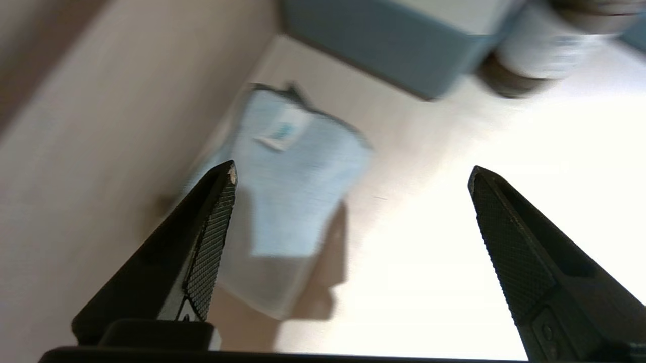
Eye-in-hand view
> Give the 3D distance separating the point at (21, 82) and the point at (571, 65). (Unit: inches) Reply in plain English.
Going straight from the point at (21, 82) to the point at (571, 65) covers 13.0 inches.
> how far away is the cloth @ (292, 186) from the camera in this shot
(Unit: inches) Reply in plain English.
The distance from the camera to the cloth @ (292, 186) is 9.3 inches.
> Give me the difference in range between the point at (609, 95) and the point at (368, 262), the first being farther. (Unit: inches) Reply in plain English.
The point at (609, 95) sits deeper in the scene than the point at (368, 262), by 1.6 inches.
